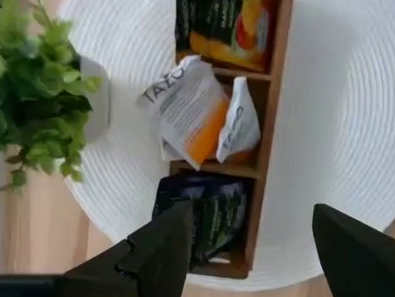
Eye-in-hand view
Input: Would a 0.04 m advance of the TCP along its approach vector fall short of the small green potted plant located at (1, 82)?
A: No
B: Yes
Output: B: Yes
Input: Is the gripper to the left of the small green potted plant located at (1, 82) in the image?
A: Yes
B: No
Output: B: No
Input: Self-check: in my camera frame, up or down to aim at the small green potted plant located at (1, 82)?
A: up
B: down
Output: A: up
